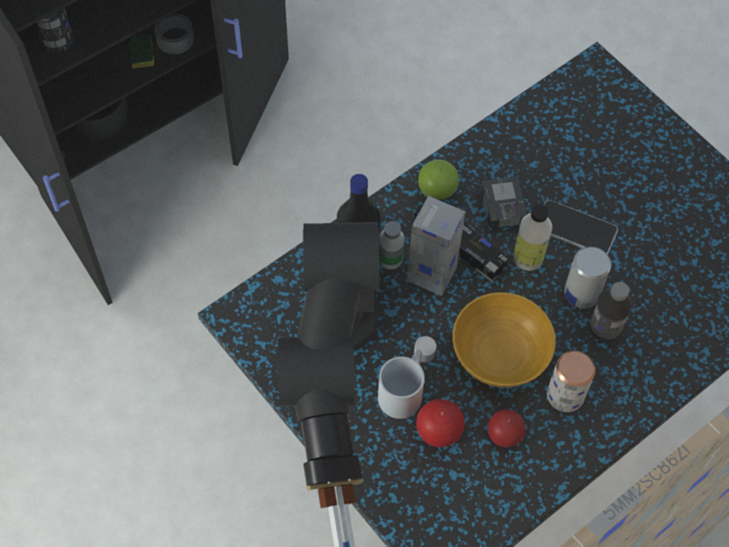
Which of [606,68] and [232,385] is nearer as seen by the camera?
[606,68]

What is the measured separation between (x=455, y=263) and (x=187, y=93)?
1487 mm

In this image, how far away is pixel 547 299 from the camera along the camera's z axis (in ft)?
7.837

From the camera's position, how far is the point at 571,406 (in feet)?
7.397

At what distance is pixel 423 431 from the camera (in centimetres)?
220.4

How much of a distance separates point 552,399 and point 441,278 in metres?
0.292

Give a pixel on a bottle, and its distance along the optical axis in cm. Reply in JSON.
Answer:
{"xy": [391, 246], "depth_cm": 234.3}

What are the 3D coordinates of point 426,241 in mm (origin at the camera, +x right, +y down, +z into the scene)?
(108, -56, 2246)

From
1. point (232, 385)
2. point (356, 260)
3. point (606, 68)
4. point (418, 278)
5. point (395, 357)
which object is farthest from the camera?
point (232, 385)

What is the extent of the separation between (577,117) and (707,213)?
320 millimetres

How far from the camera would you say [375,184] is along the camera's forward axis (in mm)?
3507

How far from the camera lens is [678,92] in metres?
3.664

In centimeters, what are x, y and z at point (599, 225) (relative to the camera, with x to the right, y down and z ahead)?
(44.5, -9.1, 245.6)

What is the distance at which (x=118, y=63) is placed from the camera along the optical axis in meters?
3.413

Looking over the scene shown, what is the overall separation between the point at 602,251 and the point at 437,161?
0.366 m

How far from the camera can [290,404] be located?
1945mm

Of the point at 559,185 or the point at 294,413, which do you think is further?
the point at 559,185

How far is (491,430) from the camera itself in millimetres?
2219
